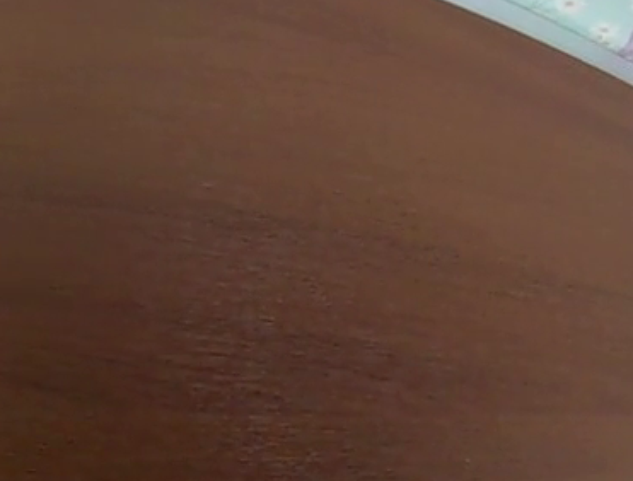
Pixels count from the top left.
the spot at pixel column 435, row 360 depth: 26cm
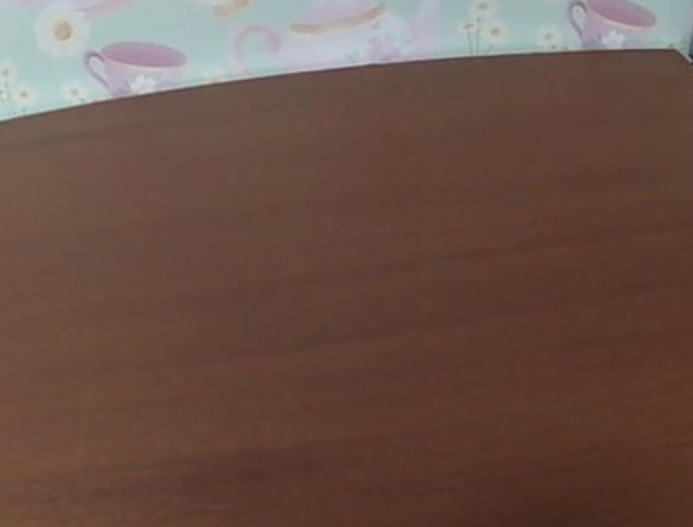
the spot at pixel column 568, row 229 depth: 29cm
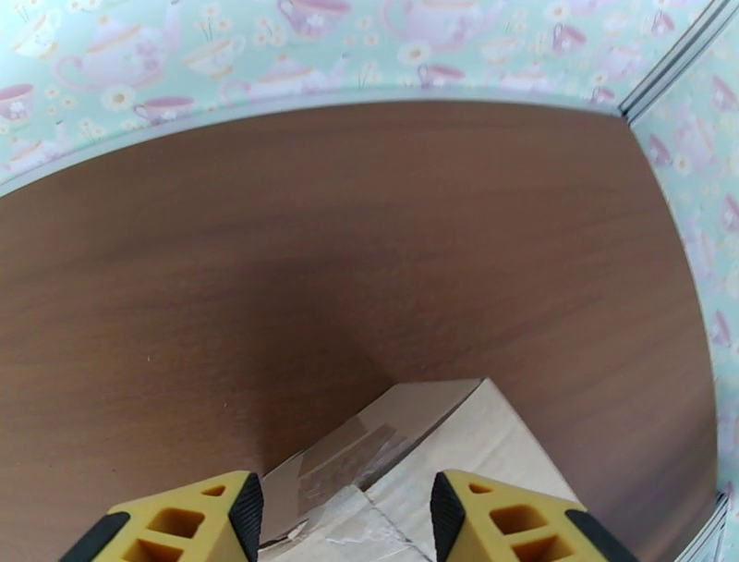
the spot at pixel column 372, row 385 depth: 30cm
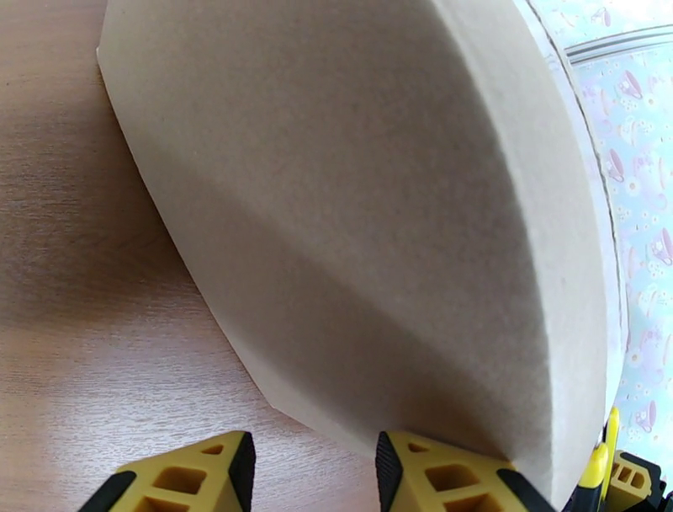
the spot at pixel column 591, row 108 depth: 49cm
